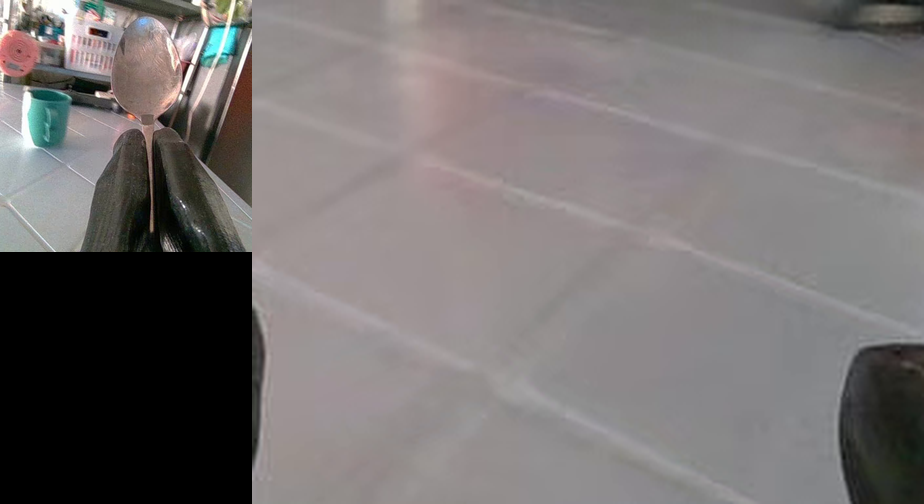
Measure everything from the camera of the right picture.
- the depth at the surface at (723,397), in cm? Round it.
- 29 cm
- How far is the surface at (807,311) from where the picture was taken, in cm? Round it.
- 34 cm
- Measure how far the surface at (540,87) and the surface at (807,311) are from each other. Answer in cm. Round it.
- 23 cm
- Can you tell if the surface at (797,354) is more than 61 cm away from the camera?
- No
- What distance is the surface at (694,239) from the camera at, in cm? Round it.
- 38 cm
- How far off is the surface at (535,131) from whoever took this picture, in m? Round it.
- 0.47 m
